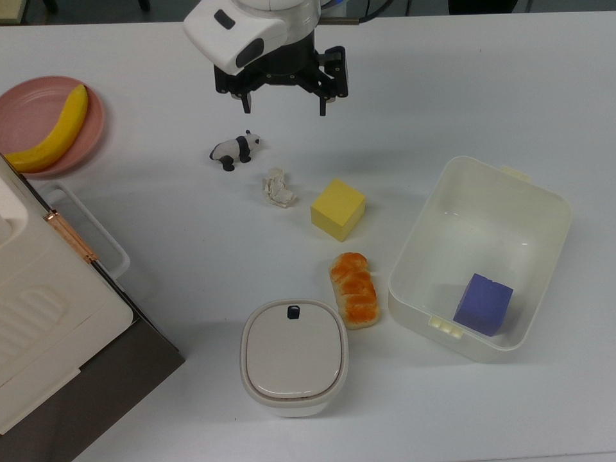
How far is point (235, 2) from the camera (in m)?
0.50
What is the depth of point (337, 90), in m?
0.66
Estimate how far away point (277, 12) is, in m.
0.50
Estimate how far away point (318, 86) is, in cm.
65.4
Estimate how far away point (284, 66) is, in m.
0.58
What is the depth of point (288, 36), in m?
0.53
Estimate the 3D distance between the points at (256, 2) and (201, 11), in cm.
5.9
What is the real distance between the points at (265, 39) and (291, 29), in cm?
2.6
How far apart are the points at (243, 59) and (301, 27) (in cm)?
6.3
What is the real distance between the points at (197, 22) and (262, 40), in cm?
6.0
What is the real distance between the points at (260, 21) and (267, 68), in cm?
8.2
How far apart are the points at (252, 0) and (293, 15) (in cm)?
3.8
